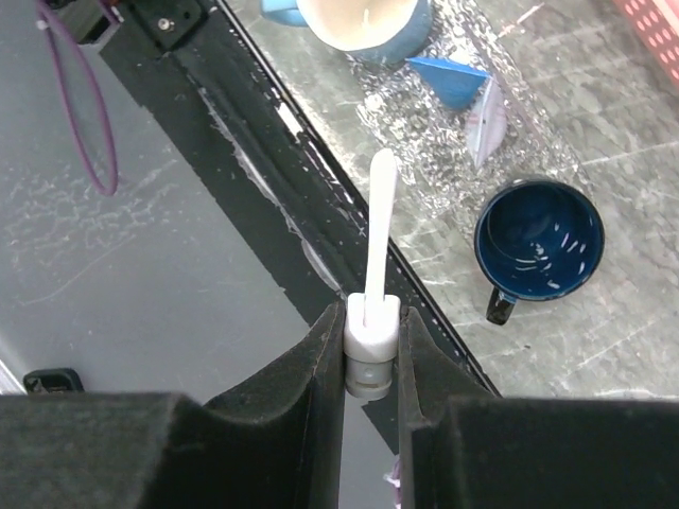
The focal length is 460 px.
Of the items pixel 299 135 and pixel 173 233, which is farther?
pixel 173 233

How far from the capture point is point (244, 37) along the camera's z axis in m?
0.432

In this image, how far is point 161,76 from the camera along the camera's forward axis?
0.461 meters

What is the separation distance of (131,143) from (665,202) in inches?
19.92

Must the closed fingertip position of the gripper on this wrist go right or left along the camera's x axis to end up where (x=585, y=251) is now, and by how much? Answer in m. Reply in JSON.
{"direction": "right", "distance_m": 0.172}

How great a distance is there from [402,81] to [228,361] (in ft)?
1.133

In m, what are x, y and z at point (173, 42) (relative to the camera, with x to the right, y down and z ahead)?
(-0.153, -0.197, 0.445)

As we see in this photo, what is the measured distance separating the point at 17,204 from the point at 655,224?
655 mm

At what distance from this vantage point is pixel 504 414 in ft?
0.103

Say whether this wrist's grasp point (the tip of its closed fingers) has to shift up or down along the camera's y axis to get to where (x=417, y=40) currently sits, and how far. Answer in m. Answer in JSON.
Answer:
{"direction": "up", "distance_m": 0.180}

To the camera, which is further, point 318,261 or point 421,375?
point 318,261

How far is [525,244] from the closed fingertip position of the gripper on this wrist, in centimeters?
28.7

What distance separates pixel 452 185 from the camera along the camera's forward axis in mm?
407

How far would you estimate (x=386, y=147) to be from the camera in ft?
1.367

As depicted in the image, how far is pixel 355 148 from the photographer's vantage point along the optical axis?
426 millimetres

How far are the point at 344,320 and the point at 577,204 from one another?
10.17 inches

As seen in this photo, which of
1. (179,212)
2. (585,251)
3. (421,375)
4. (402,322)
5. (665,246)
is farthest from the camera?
(179,212)

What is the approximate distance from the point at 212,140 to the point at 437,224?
232mm

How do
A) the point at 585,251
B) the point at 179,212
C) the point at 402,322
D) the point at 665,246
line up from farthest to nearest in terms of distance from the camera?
the point at 179,212 → the point at 665,246 → the point at 585,251 → the point at 402,322

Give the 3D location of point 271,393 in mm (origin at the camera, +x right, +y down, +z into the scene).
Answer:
(-11, 23, 77)

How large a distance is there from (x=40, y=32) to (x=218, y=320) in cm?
33.7

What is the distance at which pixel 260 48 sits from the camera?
430 millimetres

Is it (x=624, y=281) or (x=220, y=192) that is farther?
(x=220, y=192)

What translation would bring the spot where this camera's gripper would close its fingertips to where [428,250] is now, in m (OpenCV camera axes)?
(0.072, -0.021, 0.280)

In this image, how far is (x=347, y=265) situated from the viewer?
17.92 inches

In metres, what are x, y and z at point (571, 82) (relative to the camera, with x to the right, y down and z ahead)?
(0.190, -0.142, 0.357)

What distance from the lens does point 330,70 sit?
41.6 centimetres
